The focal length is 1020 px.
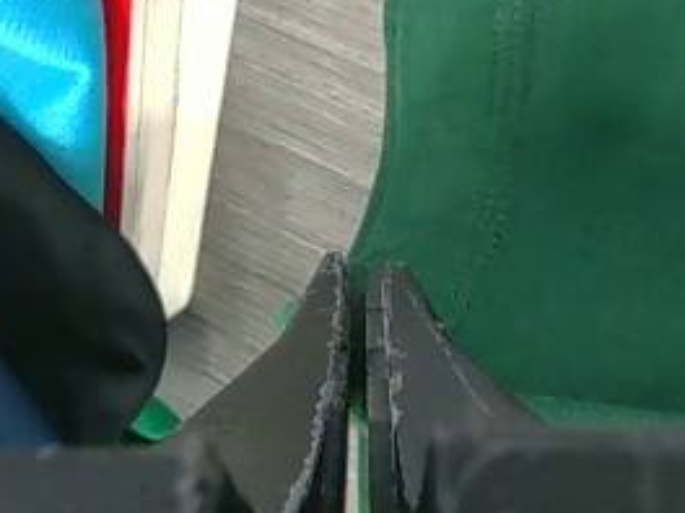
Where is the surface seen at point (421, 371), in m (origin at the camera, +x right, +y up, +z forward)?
(0.008, -0.011, 0.101)

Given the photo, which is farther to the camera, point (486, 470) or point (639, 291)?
point (639, 291)

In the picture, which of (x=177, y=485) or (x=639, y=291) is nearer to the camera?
(x=177, y=485)

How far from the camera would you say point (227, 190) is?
265 mm

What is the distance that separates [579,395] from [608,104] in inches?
2.03

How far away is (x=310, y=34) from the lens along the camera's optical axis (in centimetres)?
22.9

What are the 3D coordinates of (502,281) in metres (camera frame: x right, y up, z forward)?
(0.029, -0.004, 0.187)

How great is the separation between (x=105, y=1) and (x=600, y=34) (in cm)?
9.9

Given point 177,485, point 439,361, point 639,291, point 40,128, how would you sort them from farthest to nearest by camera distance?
point 40,128 > point 639,291 > point 439,361 > point 177,485

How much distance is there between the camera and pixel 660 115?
0.580ft

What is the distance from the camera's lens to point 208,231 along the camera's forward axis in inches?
10.85

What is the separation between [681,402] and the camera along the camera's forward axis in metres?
0.18

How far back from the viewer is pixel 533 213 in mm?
187

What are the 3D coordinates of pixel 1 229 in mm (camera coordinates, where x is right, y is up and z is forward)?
(-67, 6, 205)

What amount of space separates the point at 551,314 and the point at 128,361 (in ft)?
0.28

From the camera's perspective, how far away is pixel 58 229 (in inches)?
8.18

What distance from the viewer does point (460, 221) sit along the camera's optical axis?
18.9 centimetres

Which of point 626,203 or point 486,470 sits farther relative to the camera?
point 626,203

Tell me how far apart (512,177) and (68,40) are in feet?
0.29

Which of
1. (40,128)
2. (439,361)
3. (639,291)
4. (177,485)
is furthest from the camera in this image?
(40,128)

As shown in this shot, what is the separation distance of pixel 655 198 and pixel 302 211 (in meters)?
0.10

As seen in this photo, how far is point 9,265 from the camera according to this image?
208 mm

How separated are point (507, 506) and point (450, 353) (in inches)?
2.85
